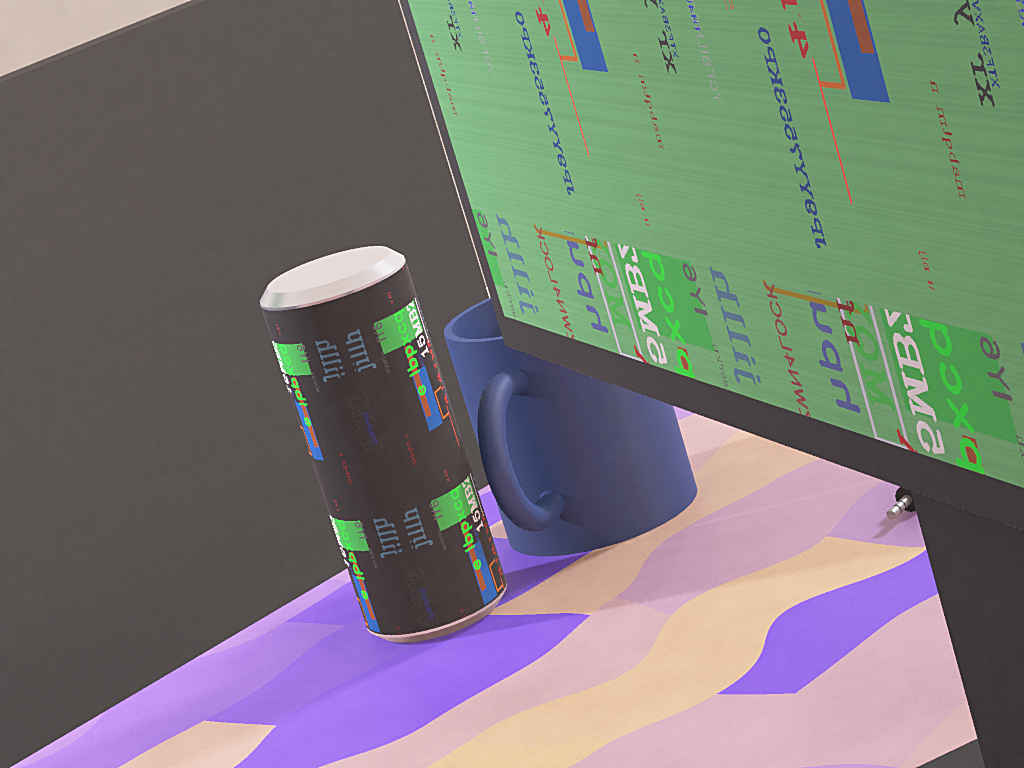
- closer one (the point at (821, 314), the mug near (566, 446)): the point at (821, 314)
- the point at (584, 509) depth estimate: 1.03 meters
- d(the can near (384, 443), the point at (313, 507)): 0.53 meters
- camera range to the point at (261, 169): 1.47 meters
